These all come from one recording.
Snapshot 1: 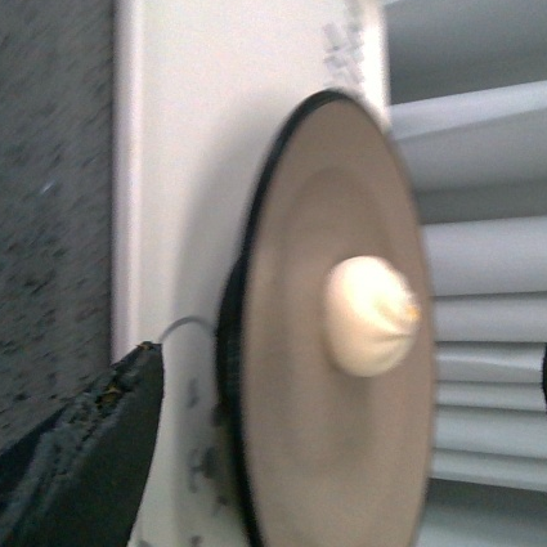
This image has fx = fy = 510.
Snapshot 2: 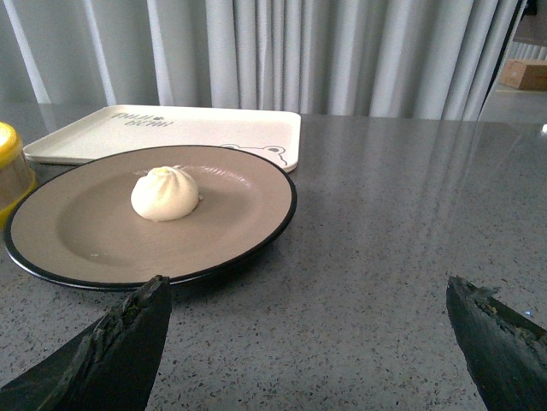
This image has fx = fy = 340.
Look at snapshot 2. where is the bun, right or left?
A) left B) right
A

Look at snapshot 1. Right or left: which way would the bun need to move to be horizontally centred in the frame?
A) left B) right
A

